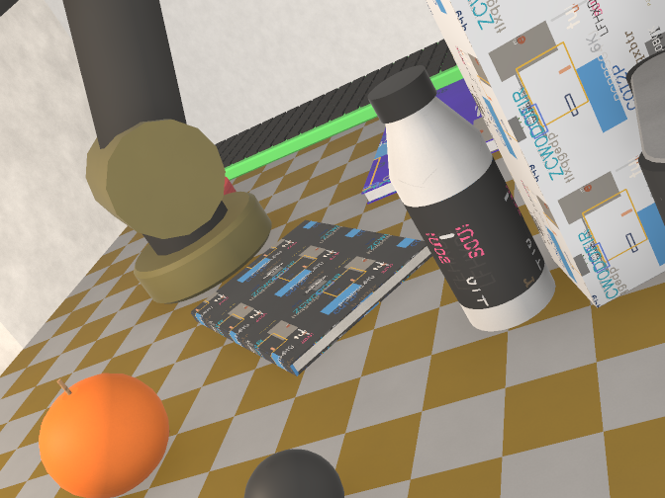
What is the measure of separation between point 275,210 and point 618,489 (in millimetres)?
506

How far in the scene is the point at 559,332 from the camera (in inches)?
15.03

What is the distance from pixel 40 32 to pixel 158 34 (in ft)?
3.95

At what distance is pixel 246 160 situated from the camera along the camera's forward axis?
0.91m

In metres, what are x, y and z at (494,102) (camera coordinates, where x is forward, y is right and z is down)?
(0.348, 0.070, -0.064)

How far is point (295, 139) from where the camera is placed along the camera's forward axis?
87.8 cm

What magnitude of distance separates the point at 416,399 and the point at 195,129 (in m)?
0.34

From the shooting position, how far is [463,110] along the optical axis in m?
0.68

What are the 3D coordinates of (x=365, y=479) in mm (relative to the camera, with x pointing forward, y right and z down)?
(367, 15, 105)

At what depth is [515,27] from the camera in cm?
32.7

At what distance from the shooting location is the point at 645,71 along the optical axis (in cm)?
32.3

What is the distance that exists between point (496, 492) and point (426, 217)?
5.20 inches

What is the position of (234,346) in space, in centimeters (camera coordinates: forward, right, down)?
(55.7, -6.7, 6.7)

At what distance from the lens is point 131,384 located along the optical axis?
0.46m

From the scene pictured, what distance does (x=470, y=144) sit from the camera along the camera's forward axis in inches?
14.69

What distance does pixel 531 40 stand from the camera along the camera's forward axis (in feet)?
1.08

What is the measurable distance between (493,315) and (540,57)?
0.13 m
